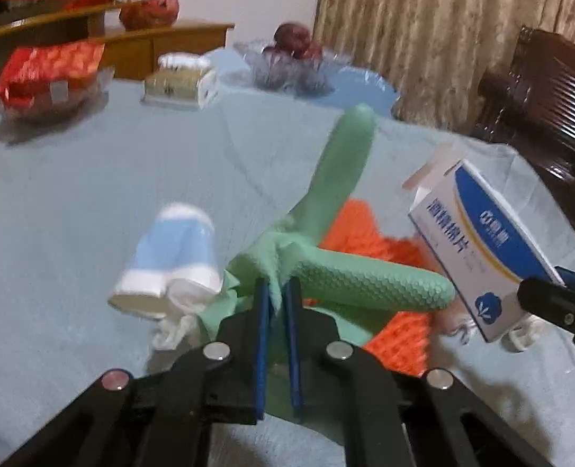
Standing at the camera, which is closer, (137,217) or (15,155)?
(137,217)

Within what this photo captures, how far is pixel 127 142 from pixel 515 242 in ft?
1.506

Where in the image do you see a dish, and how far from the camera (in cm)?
[67, 107], 41.4 cm

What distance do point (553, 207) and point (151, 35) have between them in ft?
4.520

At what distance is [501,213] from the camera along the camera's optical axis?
15.9 centimetres

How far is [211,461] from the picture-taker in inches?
5.75

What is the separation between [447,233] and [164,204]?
0.260 meters

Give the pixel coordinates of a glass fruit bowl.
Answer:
(295, 64)

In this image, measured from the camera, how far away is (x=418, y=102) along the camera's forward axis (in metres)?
2.098

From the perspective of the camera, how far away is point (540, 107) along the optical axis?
133.5 cm

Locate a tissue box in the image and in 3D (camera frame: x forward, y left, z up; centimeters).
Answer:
(184, 85), at (50.0, 17.7, 25.4)

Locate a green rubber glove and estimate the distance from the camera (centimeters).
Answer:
[332, 182], 12.6 centimeters

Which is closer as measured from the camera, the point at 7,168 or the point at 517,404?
the point at 517,404

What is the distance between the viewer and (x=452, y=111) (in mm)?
1965

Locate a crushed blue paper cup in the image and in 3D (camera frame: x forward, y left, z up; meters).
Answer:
(173,259), at (0.208, 0.076, -0.018)

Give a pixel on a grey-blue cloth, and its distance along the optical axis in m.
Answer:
[36, 201], 0.286 m

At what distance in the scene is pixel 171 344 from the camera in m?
0.183

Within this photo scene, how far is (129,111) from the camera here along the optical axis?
0.499 m

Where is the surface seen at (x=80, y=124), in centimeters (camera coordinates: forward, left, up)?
(44.7, 34.9, 18.0)

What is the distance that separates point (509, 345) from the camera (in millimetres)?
222

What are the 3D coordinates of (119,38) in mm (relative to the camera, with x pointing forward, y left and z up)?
(943, 630, 724)

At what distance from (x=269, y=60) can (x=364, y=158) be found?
0.581 m

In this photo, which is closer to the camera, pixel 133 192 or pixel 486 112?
pixel 133 192
